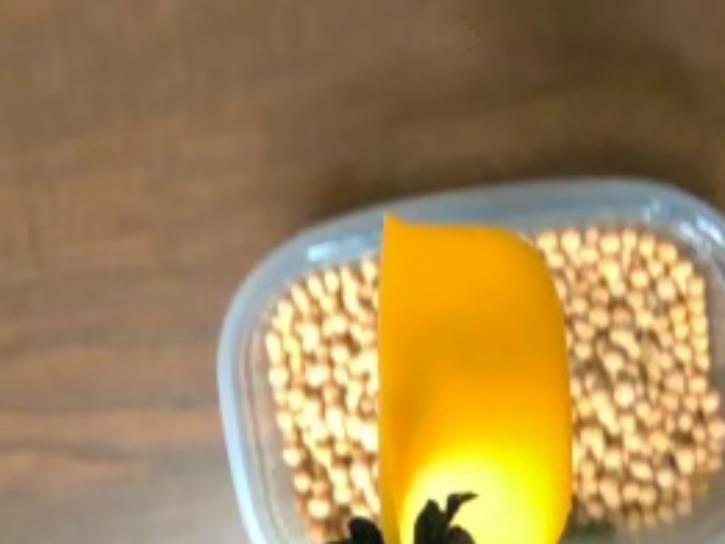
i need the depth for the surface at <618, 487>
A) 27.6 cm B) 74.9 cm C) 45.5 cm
A
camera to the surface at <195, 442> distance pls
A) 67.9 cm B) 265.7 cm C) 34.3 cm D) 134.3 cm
C
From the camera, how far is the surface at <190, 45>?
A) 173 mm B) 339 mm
B
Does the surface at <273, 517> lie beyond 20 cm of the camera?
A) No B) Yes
B
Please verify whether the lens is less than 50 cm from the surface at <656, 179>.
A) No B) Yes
B
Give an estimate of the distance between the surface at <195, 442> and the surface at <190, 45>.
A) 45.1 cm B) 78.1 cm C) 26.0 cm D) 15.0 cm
D
